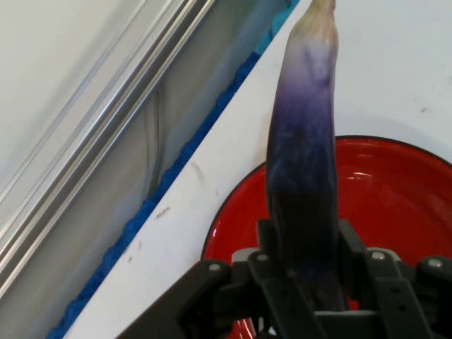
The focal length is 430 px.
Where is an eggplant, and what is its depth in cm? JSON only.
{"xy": [303, 162], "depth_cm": 15.1}
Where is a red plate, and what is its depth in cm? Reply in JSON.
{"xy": [395, 191], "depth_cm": 36.1}
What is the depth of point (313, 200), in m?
0.153
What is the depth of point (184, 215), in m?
0.417
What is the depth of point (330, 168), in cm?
15.3
